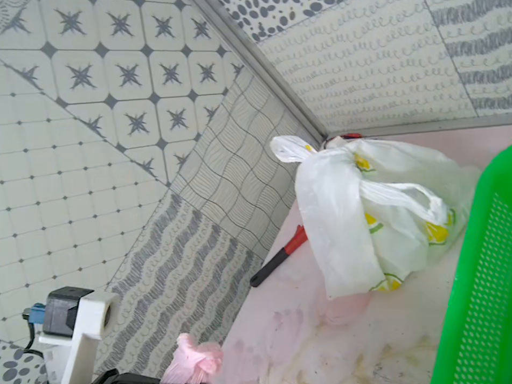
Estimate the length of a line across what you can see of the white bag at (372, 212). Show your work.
Real size ~ 20.3 cm
Endpoints: (370, 289), (375, 140)
Size in the image = sqrt((375 - 370)**2 + (289 - 140)**2) = 149 px
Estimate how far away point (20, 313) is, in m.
0.601
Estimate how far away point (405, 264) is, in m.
0.507
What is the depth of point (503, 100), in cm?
58.4
